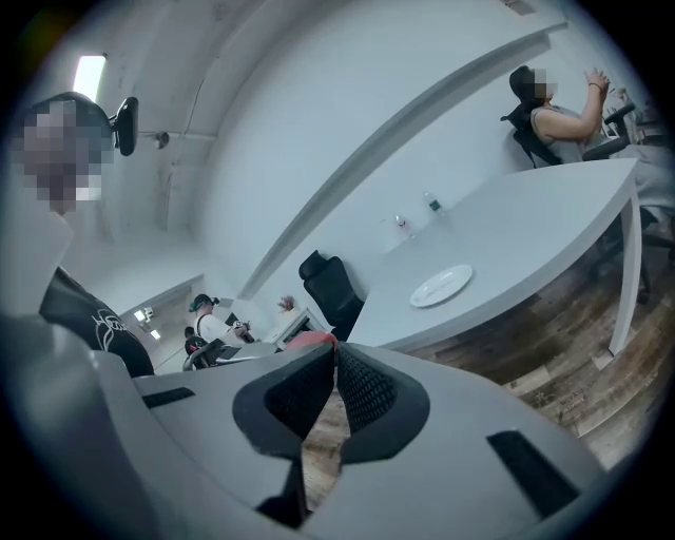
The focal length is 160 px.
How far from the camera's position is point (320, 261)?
1415 mm

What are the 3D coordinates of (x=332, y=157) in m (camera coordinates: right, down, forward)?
(-0.036, -0.790, 1.013)

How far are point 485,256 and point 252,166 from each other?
180.1 cm

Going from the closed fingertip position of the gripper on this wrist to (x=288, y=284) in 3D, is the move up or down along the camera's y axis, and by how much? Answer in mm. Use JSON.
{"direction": "down", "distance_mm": 140}

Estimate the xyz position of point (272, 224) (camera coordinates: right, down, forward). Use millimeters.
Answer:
(-618, -415, 1426)

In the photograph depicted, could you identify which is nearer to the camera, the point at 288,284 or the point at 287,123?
the point at 287,123

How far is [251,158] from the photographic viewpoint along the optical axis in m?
1.251

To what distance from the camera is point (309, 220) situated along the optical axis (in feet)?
4.648

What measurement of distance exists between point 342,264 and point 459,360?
1134 mm

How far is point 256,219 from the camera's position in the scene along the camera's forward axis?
1490mm

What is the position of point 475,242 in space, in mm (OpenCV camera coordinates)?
(430, -81, 407)

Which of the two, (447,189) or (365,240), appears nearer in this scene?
(447,189)

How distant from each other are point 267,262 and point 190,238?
1740 mm

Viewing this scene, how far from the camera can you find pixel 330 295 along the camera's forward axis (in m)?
1.466

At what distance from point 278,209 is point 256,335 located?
232.0cm

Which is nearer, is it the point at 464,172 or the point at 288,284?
the point at 464,172

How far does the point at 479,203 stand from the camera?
2.023 feet

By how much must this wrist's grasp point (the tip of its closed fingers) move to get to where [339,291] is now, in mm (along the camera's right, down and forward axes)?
(18, 158, 1295)

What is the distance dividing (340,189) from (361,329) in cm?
110.4

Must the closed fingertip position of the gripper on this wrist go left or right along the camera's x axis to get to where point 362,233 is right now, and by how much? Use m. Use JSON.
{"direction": "right", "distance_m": 0.208}

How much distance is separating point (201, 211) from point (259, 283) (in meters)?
1.406

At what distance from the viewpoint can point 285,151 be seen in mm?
1115

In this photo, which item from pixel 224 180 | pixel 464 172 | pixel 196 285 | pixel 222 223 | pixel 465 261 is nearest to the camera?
pixel 465 261

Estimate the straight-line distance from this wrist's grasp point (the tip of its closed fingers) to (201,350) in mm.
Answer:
186

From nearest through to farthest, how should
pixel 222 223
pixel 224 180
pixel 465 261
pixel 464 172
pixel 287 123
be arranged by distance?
pixel 465 261
pixel 464 172
pixel 287 123
pixel 224 180
pixel 222 223

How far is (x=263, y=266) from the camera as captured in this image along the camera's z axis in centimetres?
181.1

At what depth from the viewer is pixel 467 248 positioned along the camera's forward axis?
0.418 m
